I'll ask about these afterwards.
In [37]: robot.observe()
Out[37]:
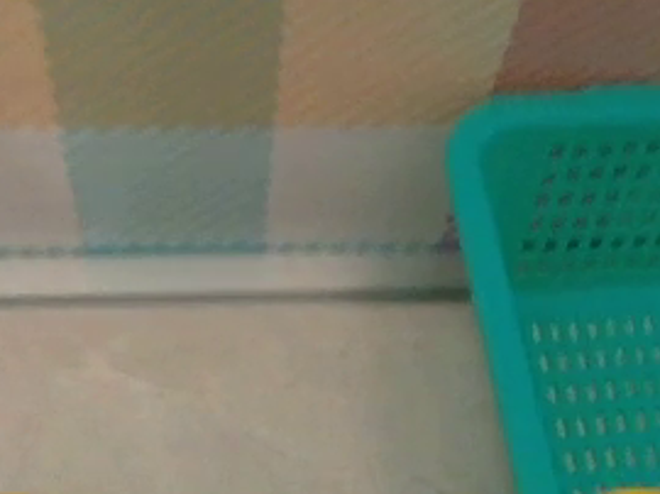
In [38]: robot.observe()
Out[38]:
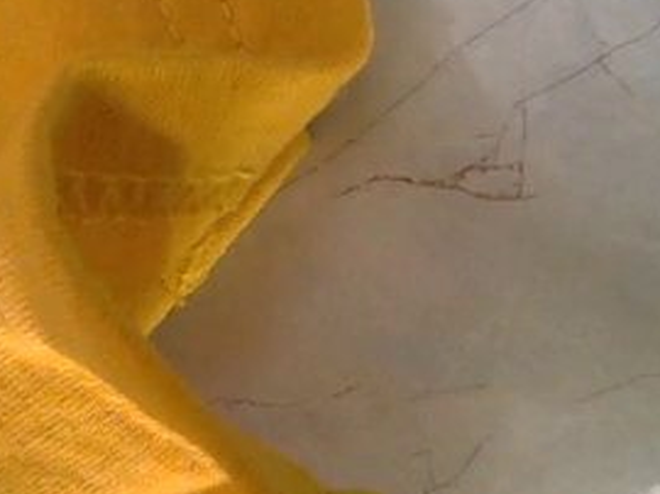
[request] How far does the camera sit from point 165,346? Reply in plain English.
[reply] Its depth is about 12.7 centimetres.
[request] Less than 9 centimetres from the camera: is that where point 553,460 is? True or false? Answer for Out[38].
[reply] False
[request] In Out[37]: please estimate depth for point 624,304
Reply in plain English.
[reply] 45.5 centimetres from the camera.
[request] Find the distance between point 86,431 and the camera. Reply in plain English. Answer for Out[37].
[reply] The camera is 40.1 centimetres from point 86,431.
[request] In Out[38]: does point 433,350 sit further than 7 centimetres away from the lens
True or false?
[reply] True
